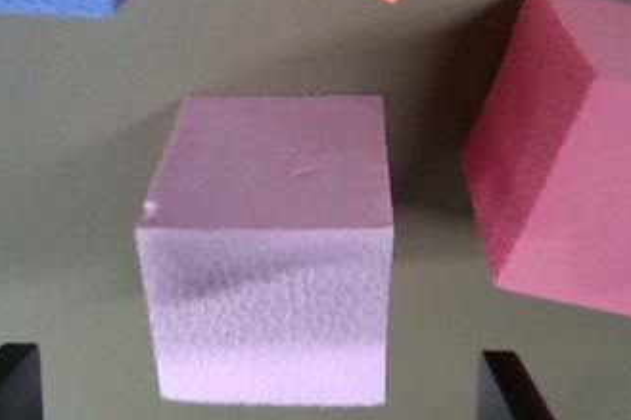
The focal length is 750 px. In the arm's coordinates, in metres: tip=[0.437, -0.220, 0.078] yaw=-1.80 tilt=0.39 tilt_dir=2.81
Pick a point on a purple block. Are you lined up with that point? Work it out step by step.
Purple block: pixel (265, 234)
Spot straight below the gripper: (268, 320)
Offset right in the picture: about 0.000 m
Offset up in the picture: about 0.027 m
Picture right, in the arm's axes = (cos(yaw), sin(yaw)) = (cos(-1.80), sin(-1.80)) = (-0.227, -0.974)
Picture up, in the arm's axes = (-sin(yaw), cos(yaw)) = (0.974, -0.227)
Move = offset right * picture right + offset up * picture up = 0.000 * (-0.227, -0.974) + 0.027 * (0.974, -0.227) = (0.026, -0.006) m
Target = tip + move = (0.437, -0.220) + (0.026, -0.006) = (0.463, -0.226) m
Distance to move = sqrt(0.026^2 + (-0.006)^2) = 0.027 m
Lined up (within 0.02 m)? 0.027 >= 0.02, so no
